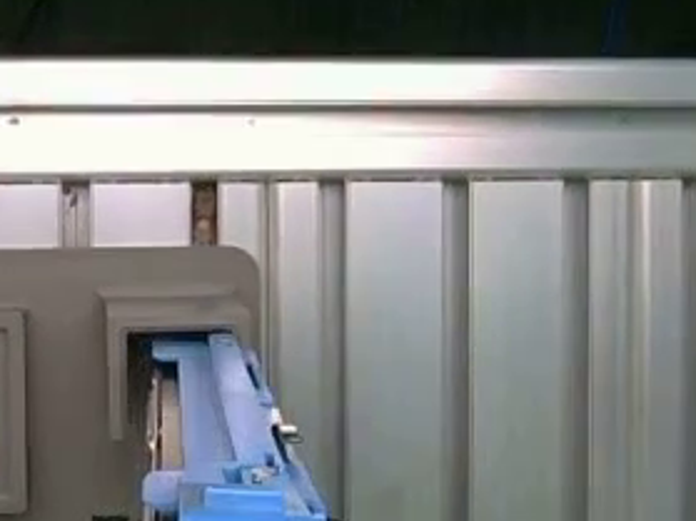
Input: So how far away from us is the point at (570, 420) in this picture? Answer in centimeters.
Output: about 34.0 centimeters
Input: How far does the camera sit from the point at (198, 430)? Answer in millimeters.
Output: about 183 millimeters
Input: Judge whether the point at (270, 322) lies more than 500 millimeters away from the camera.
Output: no
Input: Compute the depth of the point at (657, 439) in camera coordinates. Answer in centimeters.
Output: about 34.8 centimeters
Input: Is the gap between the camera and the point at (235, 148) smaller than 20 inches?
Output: yes
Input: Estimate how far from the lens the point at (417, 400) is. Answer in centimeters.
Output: about 32.7 centimeters
